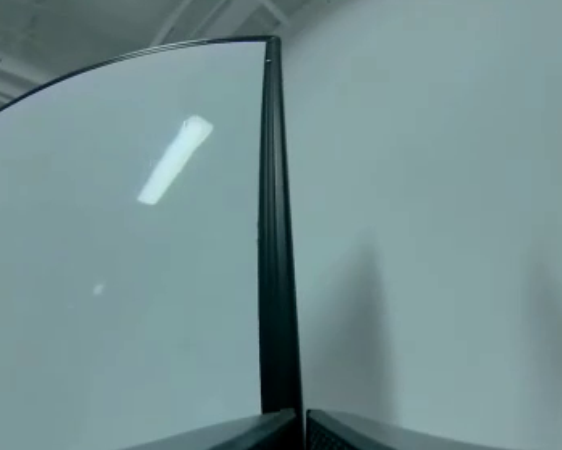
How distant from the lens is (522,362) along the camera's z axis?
0.20 meters

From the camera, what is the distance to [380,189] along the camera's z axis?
0.49 meters

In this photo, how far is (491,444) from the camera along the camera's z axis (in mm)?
172

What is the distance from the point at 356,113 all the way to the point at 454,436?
0.75 metres

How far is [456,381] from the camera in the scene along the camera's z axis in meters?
0.25

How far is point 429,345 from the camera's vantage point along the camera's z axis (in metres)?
0.30

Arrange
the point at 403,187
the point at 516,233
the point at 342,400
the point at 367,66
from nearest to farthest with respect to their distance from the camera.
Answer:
1. the point at 516,233
2. the point at 342,400
3. the point at 403,187
4. the point at 367,66

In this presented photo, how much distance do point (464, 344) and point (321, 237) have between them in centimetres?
36.3

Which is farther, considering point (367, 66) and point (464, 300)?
point (367, 66)

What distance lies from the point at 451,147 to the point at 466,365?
398 mm

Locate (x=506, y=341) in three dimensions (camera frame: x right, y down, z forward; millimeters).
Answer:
(318, 144, 232)

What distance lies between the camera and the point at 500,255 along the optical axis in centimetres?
28.9

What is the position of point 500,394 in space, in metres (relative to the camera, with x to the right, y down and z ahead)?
(0.304, 0.215, 0.202)

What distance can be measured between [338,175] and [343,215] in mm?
120

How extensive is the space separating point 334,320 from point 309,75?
92.9cm

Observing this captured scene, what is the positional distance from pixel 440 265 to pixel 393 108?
0.42 m

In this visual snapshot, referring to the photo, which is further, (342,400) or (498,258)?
(342,400)

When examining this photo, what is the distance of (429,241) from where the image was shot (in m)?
0.38

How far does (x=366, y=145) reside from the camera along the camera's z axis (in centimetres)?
57.6

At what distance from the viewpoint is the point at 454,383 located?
252 millimetres

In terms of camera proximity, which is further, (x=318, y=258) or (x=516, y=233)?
(x=318, y=258)

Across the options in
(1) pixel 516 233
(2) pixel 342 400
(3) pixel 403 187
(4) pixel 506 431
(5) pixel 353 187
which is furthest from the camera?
(5) pixel 353 187

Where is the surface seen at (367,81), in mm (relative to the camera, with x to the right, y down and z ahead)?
(245, -436, 681)
